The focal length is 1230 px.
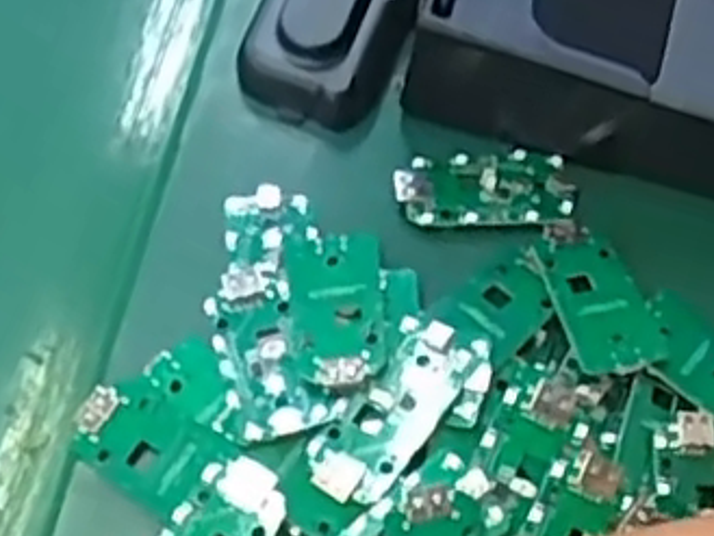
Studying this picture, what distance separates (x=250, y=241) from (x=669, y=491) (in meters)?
0.165

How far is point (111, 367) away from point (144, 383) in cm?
1.2

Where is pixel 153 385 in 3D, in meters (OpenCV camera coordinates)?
(-0.067, 0.038, 0.407)

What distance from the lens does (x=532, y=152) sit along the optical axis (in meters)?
0.451

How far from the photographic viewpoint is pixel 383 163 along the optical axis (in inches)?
17.73

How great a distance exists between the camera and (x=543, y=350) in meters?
0.423

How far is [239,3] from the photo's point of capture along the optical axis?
1.558 feet

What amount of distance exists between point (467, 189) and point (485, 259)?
0.029 metres

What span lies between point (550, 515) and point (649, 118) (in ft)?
0.466

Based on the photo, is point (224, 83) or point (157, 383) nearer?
point (157, 383)

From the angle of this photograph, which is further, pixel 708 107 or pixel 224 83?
pixel 224 83

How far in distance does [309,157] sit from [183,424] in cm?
11.1

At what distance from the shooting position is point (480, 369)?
0.394 metres

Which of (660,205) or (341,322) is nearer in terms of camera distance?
(341,322)

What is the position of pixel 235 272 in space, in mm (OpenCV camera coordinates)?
(-41, 2, 425)

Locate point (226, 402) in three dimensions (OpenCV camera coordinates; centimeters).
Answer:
(-4.2, 4.3, 39.7)

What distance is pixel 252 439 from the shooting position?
38.9cm

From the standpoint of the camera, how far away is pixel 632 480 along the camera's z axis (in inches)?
15.11

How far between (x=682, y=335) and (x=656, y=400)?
0.026 metres

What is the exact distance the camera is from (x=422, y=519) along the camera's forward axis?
371 mm

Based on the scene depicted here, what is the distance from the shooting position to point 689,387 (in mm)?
409
